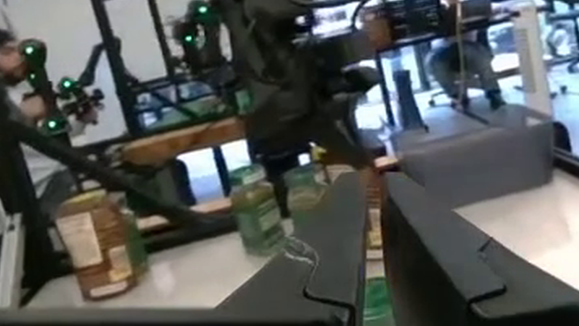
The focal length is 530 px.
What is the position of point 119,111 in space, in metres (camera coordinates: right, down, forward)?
(-0.692, -0.217, 2.212)

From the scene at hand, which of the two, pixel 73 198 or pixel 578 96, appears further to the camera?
pixel 578 96

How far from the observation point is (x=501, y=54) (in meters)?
4.68

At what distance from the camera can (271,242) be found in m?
0.68

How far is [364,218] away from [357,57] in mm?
459

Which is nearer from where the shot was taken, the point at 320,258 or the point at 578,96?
the point at 320,258

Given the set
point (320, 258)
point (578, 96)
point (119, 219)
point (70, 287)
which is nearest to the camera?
point (320, 258)

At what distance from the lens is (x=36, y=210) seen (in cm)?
78.5

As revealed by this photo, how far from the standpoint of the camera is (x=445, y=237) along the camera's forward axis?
0.08 meters

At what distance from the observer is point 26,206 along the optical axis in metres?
0.78

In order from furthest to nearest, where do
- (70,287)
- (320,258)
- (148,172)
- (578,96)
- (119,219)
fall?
(578,96) > (148,172) > (70,287) > (119,219) > (320,258)

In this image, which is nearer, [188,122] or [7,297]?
[7,297]

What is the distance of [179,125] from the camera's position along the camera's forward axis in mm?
2015

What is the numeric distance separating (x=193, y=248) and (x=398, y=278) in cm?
70.3

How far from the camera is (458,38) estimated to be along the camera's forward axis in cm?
464.7

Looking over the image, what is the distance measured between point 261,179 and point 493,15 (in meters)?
4.53

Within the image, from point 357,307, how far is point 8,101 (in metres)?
0.80

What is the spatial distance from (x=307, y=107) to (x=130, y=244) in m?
0.31

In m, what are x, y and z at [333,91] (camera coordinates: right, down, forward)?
(0.046, -0.074, 0.540)

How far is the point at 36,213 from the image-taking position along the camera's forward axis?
786mm

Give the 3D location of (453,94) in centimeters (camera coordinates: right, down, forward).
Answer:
(153.9, -63.8, 482.0)

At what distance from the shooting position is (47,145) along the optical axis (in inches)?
29.82

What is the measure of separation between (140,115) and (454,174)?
1.71 m
